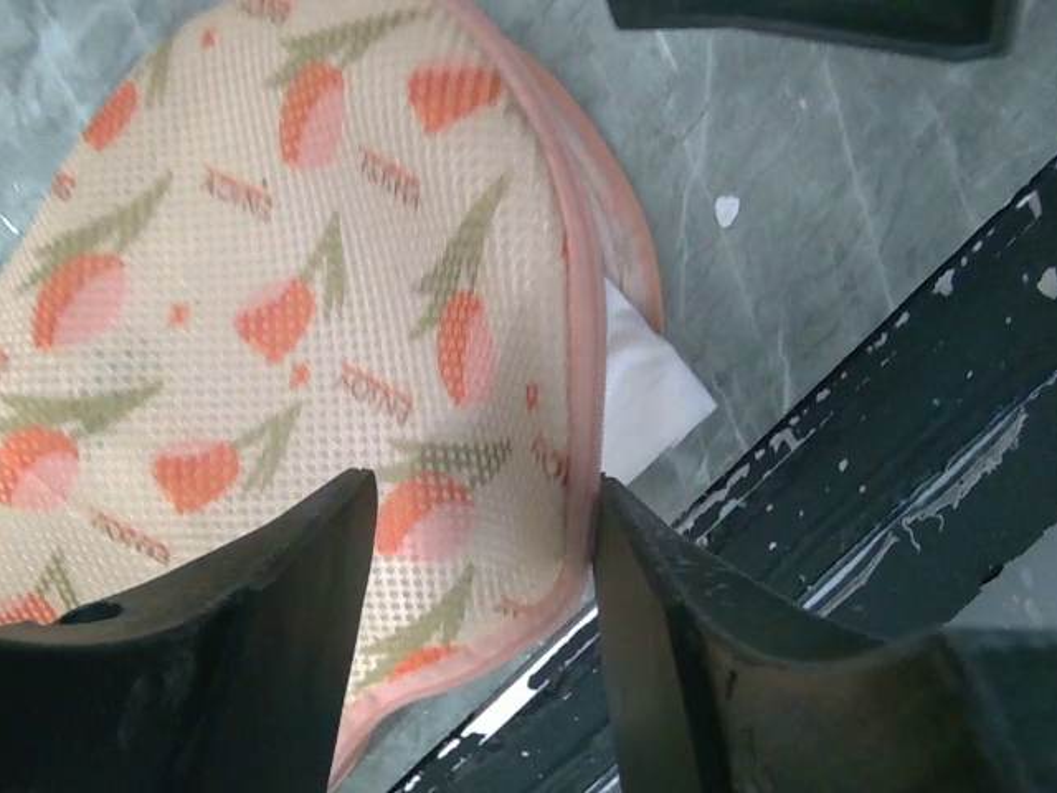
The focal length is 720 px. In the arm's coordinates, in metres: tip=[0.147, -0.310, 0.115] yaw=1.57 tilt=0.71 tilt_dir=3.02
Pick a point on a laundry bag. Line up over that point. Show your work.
Laundry bag: at (293, 301)
Going straight down, the gripper lands at: (476, 456)
Error right in the picture ~ -0.046 m
Error up in the picture ~ 0.036 m
Picture right, in the arm's axes = (cos(yaw), sin(yaw)) = (cos(1.57), sin(1.57)) = (0.001, 1.000)
Picture up, in the arm's axes = (-sin(yaw), cos(yaw)) = (-1.000, 0.001)
Move = error right * picture right + error up * picture up = -0.046 * (0.001, 1.000) + 0.036 * (-1.000, 0.001) = (-0.036, -0.046) m
Goal = tip + move = (0.147, -0.310) + (-0.036, -0.046) = (0.111, -0.356) m
Distance to move = sqrt((-0.036)**2 + (-0.046)**2) = 0.058 m
Lined up already (within 0.02 m)? 0.058 >= 0.02, so no
